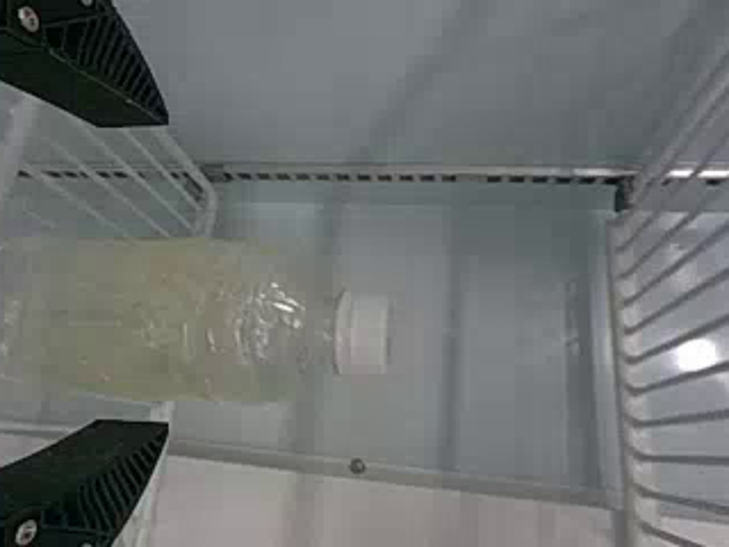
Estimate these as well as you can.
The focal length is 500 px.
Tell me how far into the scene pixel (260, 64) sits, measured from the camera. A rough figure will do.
Looks like 24 cm.
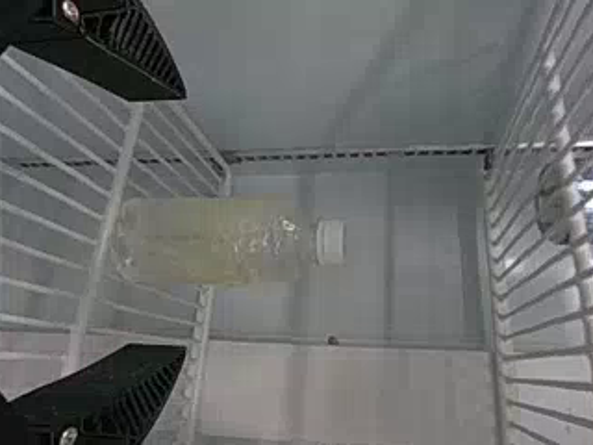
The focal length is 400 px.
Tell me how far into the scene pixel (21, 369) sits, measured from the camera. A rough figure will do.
Looks like 44 cm.
